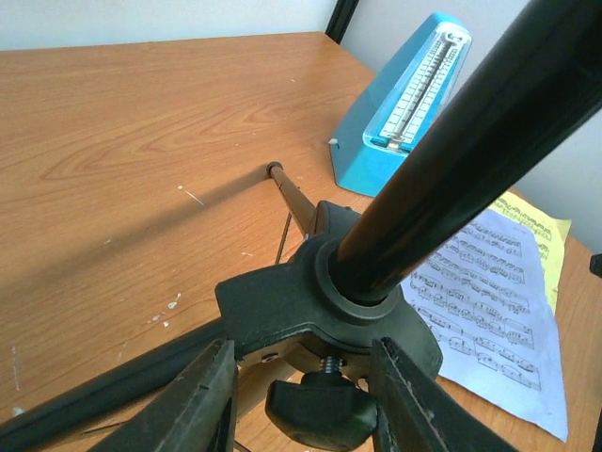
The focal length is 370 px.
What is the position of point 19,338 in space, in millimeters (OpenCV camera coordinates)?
(-187, 75, 244)

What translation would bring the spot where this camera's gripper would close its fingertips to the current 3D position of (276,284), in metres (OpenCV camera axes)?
(-0.007, -0.019, 0.004)

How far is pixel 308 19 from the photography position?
2.333 ft

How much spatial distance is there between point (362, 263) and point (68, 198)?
1.054 feet

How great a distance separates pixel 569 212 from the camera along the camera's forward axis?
60.1 cm

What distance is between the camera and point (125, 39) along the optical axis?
1.634 feet

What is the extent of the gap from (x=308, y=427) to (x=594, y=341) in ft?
1.671

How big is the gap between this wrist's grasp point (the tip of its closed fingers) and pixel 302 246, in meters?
0.032

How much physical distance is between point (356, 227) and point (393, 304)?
0.027 m

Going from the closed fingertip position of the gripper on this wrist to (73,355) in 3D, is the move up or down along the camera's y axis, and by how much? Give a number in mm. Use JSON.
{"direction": "down", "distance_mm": 53}

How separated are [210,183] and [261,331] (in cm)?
31.8

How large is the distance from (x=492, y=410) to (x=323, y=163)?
1.057 feet

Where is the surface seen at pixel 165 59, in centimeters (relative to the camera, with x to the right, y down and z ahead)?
(-18.2, -22.9, 50.1)

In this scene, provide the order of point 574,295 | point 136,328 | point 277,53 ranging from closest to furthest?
point 136,328, point 574,295, point 277,53

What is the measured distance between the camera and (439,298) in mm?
392

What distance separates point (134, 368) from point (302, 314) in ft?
0.154

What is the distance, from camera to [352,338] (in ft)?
0.312

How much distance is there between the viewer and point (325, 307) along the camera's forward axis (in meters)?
0.097

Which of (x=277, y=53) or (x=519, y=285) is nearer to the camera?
(x=519, y=285)

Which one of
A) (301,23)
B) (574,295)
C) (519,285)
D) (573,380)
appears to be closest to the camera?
(573,380)

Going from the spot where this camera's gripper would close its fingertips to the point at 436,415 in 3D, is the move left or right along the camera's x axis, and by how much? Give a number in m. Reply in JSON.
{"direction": "right", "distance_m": 0.020}

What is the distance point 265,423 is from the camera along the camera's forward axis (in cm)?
26.4

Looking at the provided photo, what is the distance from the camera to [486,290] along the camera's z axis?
0.427m

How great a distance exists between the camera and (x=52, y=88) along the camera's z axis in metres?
0.397

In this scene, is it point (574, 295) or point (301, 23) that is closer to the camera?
point (574, 295)

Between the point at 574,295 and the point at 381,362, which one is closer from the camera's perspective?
the point at 381,362

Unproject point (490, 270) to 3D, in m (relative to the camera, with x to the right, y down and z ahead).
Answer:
(0.238, 0.054, 0.452)
